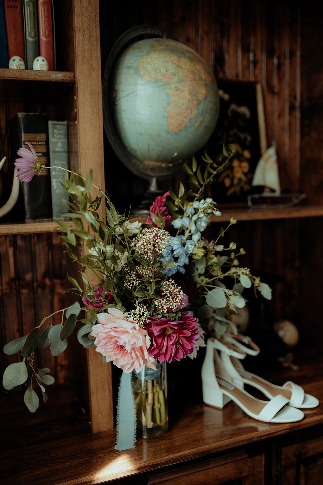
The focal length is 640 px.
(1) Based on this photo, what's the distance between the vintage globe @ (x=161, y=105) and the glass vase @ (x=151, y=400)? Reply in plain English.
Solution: The Euclidean distance from the vintage globe @ (x=161, y=105) to the glass vase @ (x=151, y=400) measures 0.61 metres.
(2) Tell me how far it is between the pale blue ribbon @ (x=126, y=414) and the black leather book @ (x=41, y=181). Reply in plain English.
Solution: Between the pale blue ribbon @ (x=126, y=414) and the black leather book @ (x=41, y=181), the distance is 0.51 metres.
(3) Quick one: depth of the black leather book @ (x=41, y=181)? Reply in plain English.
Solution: The distance from the camera to the black leather book @ (x=41, y=181) is 1.34 metres.
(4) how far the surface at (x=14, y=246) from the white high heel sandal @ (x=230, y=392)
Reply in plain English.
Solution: The vector from the surface at (x=14, y=246) to the white high heel sandal @ (x=230, y=392) has a length of 0.61 metres.
